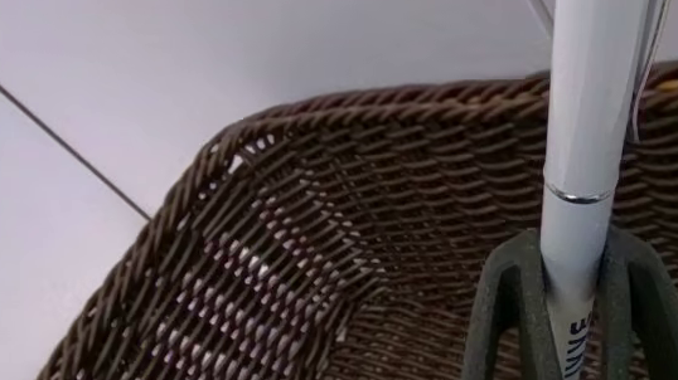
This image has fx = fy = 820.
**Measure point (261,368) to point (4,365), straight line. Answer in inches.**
10.3

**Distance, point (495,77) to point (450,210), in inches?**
2.4

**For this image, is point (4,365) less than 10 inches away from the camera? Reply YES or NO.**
NO

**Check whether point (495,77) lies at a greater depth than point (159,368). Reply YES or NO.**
NO

